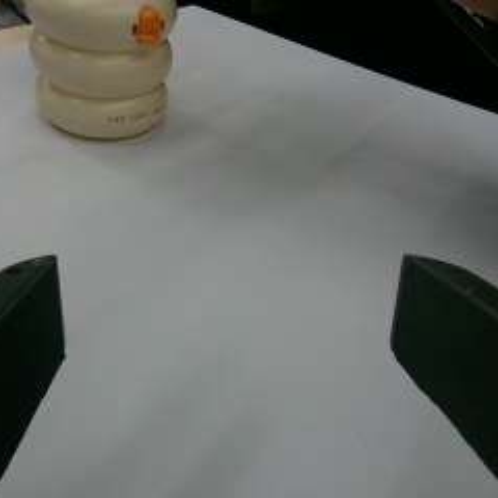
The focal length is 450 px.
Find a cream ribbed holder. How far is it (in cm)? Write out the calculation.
Position in the image: (100, 46)
Endpoints: (38, 69), (169, 69)
Size in the image = 169 - 38 = 131 px
Real size ~ 9.1 cm
Distance from the camera = focal length * real size / size in the image = 450 * 9.1 / 131 = 31.3 cm
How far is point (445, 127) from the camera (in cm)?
42.8
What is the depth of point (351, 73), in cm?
50.0
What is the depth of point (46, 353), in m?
0.09
